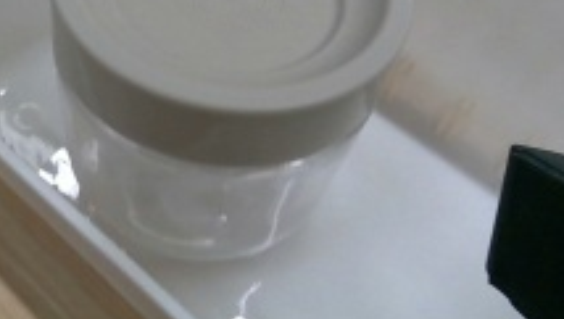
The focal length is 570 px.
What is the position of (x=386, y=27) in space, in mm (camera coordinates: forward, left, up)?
(121, -20, 27)

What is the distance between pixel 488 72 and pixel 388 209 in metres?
0.056

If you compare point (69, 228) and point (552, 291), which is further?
point (69, 228)

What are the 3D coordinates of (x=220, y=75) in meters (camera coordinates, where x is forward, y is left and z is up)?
(0.111, 0.012, 0.016)

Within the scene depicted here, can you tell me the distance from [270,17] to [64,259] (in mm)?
103

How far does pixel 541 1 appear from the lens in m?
0.182

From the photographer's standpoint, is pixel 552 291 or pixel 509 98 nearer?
pixel 552 291

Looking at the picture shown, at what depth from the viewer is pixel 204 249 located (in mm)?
175

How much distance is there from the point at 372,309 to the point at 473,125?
7.7cm

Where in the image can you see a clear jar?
[222,135]

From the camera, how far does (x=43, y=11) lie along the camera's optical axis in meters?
0.198

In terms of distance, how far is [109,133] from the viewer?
0.400 ft

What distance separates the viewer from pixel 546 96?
19.8 cm

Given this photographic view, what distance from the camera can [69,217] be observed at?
0.127 m

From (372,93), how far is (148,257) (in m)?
0.092

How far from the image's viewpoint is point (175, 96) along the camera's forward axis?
0.104 meters

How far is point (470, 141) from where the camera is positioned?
0.220 metres

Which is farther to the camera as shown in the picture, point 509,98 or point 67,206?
point 509,98
